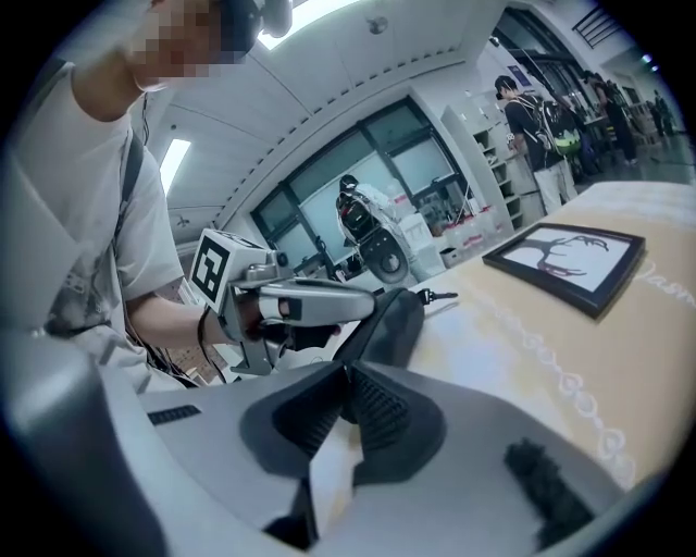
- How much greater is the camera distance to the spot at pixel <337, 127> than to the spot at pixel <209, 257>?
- The spot at pixel <337, 127> is farther by 183 cm.
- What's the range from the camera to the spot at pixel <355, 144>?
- The depth is 218 cm.
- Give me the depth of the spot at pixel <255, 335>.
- Looks like 15 cm.
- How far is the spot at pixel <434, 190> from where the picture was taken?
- Estimated at 216 cm.
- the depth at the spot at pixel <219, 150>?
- The spot at pixel <219, 150> sits about 141 cm away.
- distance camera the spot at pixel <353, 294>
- Roughly 14 cm.
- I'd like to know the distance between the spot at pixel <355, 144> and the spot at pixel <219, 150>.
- About 197 cm apart.
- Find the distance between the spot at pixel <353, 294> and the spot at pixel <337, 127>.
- It comes to 295 cm.
